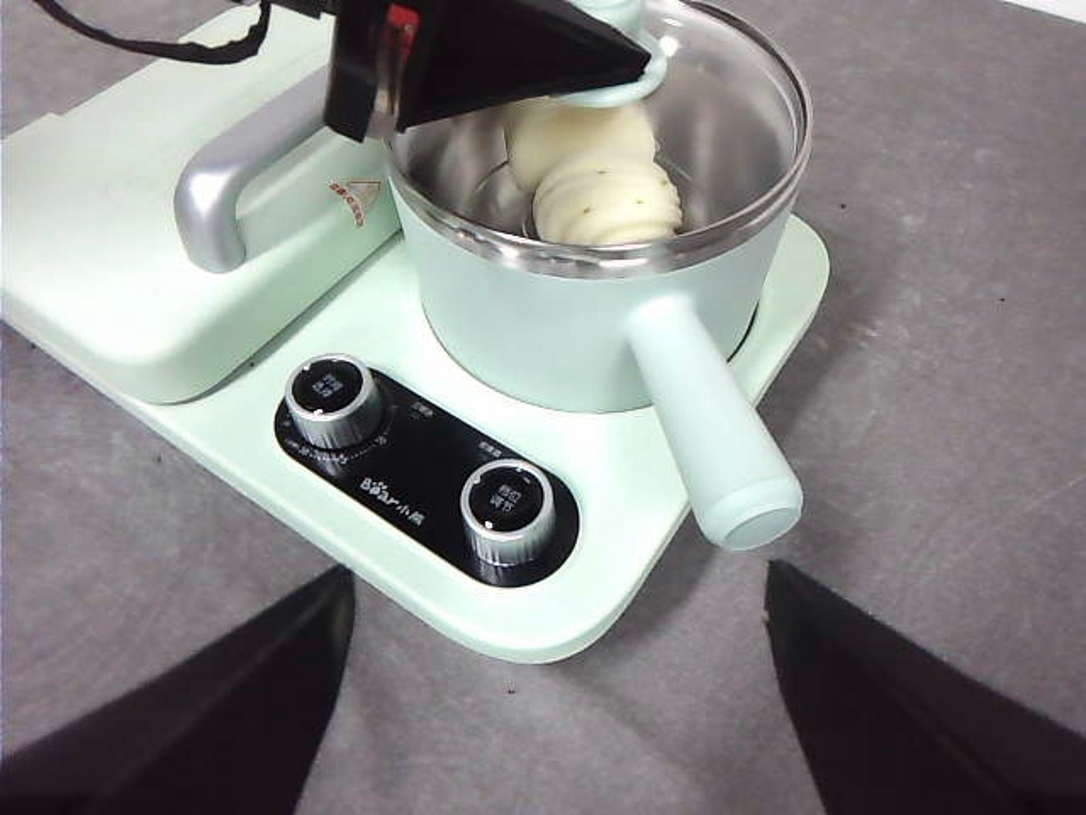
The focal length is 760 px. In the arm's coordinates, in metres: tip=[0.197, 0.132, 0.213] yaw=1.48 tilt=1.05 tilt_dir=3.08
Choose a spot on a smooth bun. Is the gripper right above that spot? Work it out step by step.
Smooth bun: pixel (547, 136)
Going straight down, the gripper lands: below the image
Gap right in the image ≈ -0.007 m
Gap up in the image ≈ 0.225 m
Image right, in the arm's axes = (cos(yaw), sin(yaw)) = (cos(1.48), sin(1.48)) = (0.091, 0.996)
Image up, in the arm's axes = (-sin(yaw), cos(yaw)) = (-0.996, 0.091)
Move = gap right × image right + gap up × image up = -0.007 × (0.091, 0.996) + 0.225 × (-0.996, 0.091) = (-0.225, 0.014) m
Goal = tip + move = (0.197, 0.132) + (-0.225, 0.014) = (-0.028, 0.146) m
Distance to move = √((-0.225)² + 0.014²) = 0.225 m
Lined up (within 0.02 m)? 0.225 ≥ 0.02, so no
